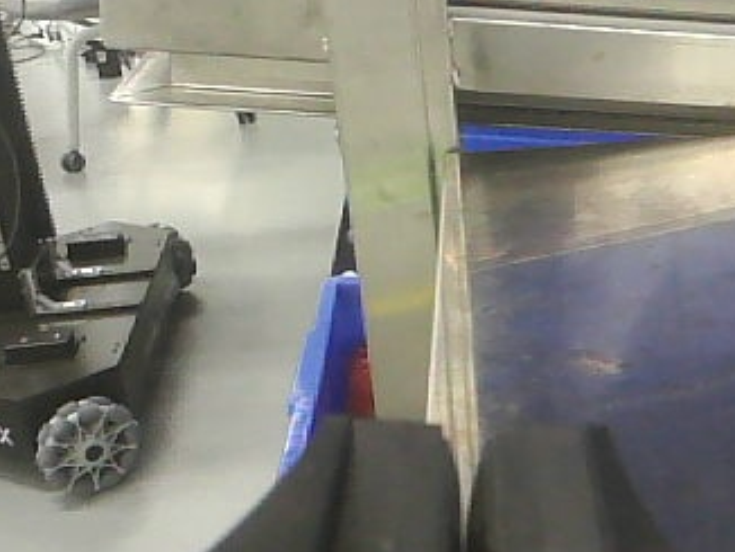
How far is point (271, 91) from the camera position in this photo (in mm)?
636

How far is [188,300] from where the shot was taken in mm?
2039

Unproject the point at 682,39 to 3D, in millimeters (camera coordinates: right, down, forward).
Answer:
(169, -127, 587)

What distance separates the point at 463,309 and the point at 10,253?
56.64 inches

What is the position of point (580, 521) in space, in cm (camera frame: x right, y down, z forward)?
(1.8, 2.0, 9.1)

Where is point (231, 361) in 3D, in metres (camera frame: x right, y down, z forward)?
(-0.222, 0.139, 1.845)

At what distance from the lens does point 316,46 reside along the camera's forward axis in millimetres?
621

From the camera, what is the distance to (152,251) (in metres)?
1.905

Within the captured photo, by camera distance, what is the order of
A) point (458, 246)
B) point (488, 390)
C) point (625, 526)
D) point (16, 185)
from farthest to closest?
point (16, 185), point (458, 246), point (488, 390), point (625, 526)

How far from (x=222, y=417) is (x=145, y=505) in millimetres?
219

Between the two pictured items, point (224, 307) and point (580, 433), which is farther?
point (224, 307)

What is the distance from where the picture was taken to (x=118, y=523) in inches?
58.80

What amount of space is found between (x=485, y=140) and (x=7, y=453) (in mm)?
1093

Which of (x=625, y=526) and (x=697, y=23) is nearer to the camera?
(x=625, y=526)

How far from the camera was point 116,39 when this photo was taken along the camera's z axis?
63.7 cm

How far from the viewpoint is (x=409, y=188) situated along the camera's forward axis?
617 millimetres

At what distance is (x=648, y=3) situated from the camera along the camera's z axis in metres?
0.616

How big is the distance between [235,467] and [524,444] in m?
1.536

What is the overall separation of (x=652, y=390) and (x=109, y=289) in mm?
1529

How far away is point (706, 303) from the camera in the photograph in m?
0.429

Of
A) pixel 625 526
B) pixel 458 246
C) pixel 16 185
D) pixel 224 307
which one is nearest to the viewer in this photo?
pixel 625 526

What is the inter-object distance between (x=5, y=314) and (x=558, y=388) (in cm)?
148.7

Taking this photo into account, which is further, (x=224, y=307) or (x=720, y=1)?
(x=224, y=307)
